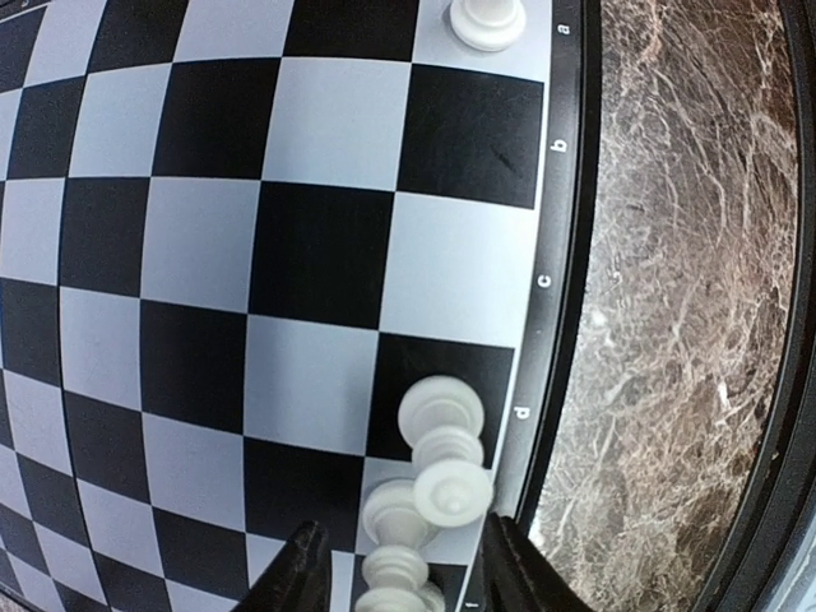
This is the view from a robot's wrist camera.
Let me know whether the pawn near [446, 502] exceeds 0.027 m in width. No.
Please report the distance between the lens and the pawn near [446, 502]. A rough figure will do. About 0.06 m.
